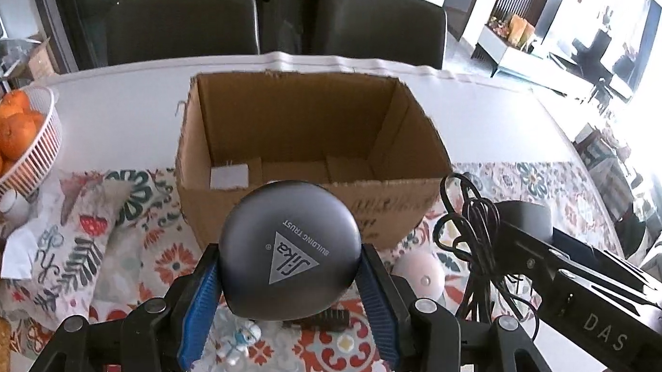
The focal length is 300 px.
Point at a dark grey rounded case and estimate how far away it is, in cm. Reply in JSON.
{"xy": [288, 250], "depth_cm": 10.1}
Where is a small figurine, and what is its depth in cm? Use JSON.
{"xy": [241, 344], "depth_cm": 25.6}
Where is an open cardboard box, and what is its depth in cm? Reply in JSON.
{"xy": [312, 138], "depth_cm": 37.6}
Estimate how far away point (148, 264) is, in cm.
31.3
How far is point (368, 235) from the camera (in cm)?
29.9
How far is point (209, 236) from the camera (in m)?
0.26
